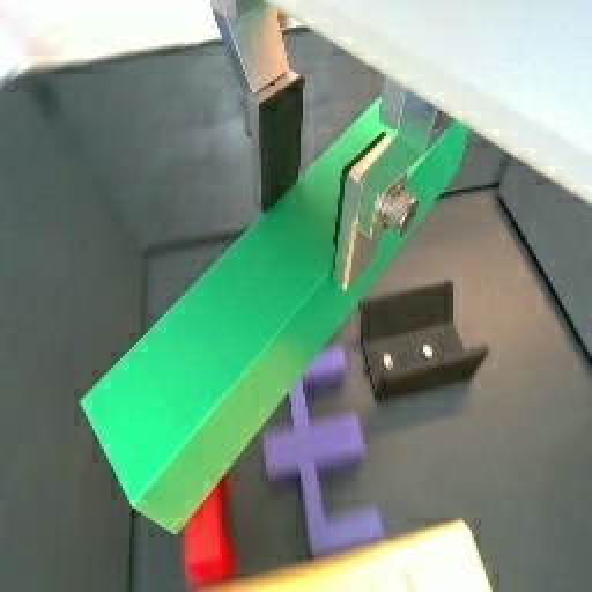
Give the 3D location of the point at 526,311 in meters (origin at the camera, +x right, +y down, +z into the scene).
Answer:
(0.310, 0.012, 0.469)

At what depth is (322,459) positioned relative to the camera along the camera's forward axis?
362 millimetres

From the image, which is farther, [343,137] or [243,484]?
[243,484]

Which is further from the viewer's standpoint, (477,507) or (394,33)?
(477,507)

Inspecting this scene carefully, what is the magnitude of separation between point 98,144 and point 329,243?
1.514 ft

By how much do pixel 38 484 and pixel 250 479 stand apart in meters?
0.193

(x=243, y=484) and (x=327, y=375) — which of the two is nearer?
(x=243, y=484)

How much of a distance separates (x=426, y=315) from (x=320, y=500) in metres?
0.219

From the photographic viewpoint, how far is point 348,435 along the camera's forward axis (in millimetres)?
371

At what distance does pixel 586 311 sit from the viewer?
0.444 metres

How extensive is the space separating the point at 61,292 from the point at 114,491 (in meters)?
0.172

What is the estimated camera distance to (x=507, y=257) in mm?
510

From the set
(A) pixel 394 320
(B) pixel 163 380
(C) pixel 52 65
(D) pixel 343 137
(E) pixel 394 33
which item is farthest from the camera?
(C) pixel 52 65

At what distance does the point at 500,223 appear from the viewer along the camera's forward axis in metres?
0.541

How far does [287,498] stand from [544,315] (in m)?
0.372

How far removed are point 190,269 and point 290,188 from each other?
0.359m

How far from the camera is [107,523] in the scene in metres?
0.343

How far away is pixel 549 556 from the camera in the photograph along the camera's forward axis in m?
0.344

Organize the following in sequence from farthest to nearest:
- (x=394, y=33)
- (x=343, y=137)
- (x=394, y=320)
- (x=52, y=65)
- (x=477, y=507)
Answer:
(x=52, y=65) → (x=394, y=320) → (x=477, y=507) → (x=343, y=137) → (x=394, y=33)

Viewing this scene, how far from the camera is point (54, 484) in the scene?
0.320 metres

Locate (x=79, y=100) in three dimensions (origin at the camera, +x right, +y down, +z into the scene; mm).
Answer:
(-286, -203, 490)

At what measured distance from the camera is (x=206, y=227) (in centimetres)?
53.0

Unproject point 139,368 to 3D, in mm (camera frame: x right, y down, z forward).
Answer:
(-60, 21, 146)
